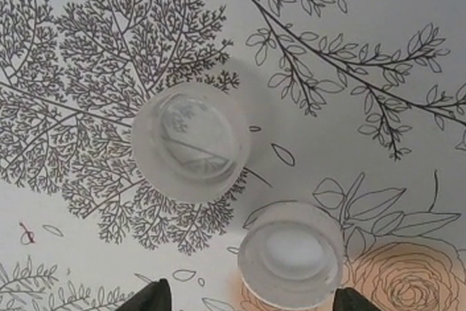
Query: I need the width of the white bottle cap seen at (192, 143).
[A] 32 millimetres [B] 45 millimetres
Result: A
